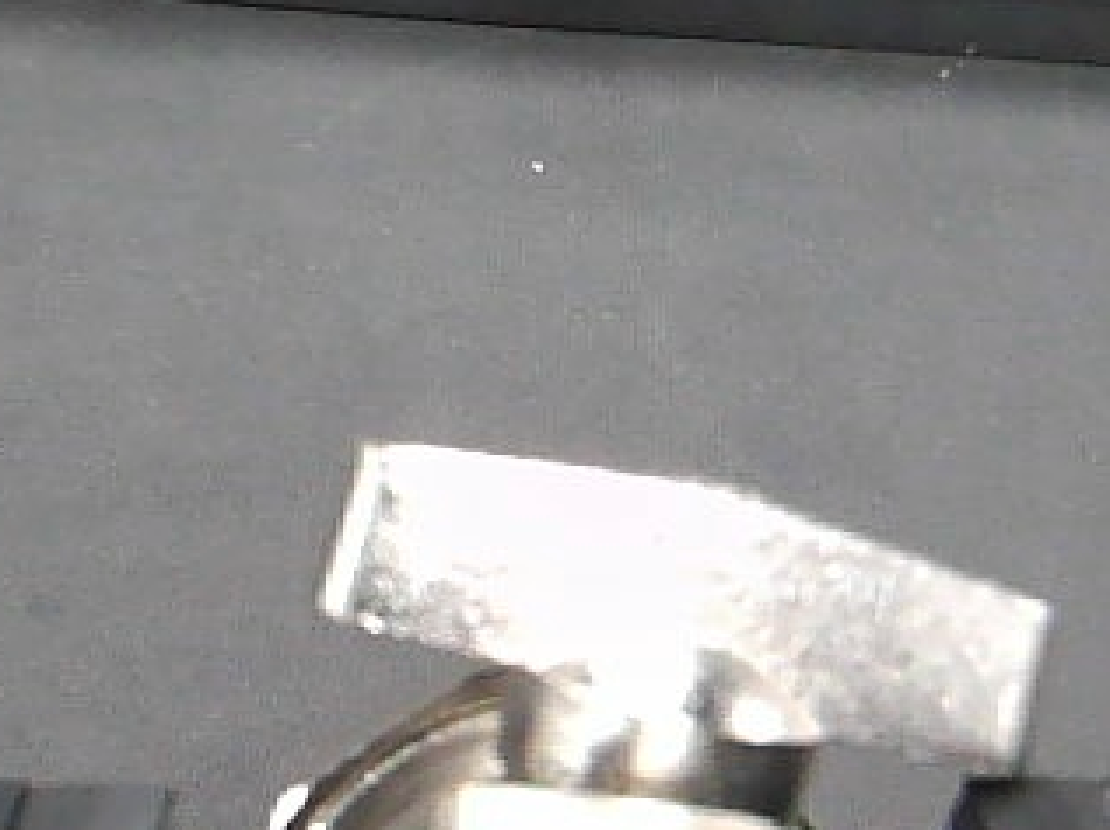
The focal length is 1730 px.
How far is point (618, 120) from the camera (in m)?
0.828
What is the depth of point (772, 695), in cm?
10.1
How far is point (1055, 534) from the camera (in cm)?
64.0
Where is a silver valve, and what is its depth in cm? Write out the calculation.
Position in the image: (691, 632)
Endpoints: (323, 591), (1030, 692)
Apparent size = √((1030 - 323)² + (692 - 591)²) = 714 px
Real size ≈ 4.4 cm
Distance = focal length × real size / apparent size = 1730 × 4.4 / 714 = 10.7 cm
